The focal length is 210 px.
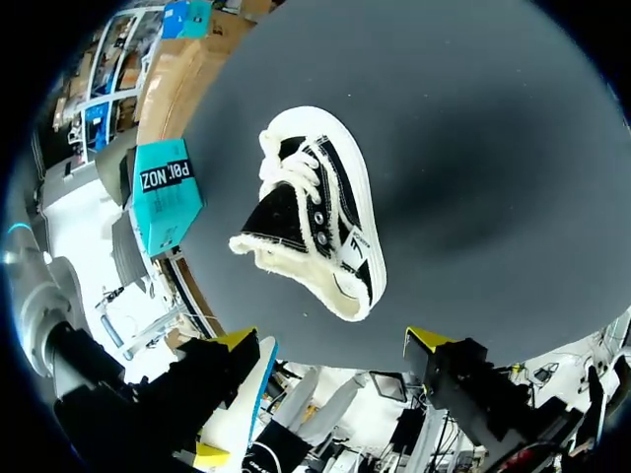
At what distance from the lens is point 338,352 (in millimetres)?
364

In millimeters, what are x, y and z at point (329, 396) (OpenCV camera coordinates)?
(13, 1805, 2115)

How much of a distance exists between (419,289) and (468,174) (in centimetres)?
14.5

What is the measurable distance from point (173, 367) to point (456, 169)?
24.9 centimetres

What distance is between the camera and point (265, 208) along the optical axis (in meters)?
0.169

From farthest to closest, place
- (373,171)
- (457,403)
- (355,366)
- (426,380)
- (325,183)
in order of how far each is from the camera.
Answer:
(355,366) → (373,171) → (325,183) → (426,380) → (457,403)

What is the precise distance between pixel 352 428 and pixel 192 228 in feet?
11.095

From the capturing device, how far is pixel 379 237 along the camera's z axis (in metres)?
0.239

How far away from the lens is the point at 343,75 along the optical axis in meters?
0.179

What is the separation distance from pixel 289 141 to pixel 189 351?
0.657ft

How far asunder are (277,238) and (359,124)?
6.18 inches

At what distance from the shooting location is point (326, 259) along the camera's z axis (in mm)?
168

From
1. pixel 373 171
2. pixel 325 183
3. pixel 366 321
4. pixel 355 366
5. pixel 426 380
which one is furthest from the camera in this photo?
pixel 355 366

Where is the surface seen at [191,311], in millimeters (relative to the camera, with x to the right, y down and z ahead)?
(-929, 411, 1139)

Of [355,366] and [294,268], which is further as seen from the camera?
[355,366]

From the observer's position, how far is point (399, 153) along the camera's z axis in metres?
0.190

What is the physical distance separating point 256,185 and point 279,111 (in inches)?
4.97

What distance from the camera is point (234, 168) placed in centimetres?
33.0

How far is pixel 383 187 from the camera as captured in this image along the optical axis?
0.214m

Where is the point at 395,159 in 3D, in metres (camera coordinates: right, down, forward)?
(0.071, -0.097, 0.195)

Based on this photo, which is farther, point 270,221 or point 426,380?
point 270,221

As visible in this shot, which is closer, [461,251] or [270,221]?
[270,221]

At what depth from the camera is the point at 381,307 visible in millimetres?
274
